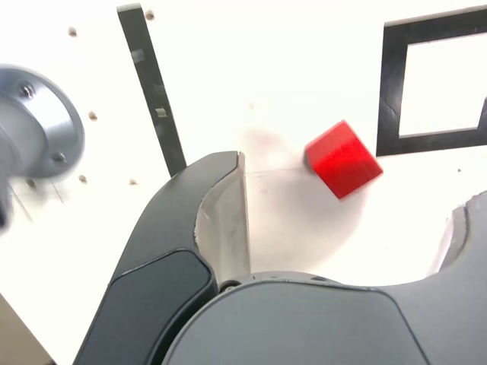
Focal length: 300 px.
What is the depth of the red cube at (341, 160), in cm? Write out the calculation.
True size: about 4.0 cm
Edge pixels: (320, 178), (363, 144)
Size in pixels = sqrt((363 - 320)^2 + (178 - 144)^2) = 55 px
Distance = focal length * true size / size in pixels = 300 * 4.0 / 55 = 21.8 cm
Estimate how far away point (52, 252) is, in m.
0.350
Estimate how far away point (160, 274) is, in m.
0.070
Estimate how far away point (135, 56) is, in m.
0.234
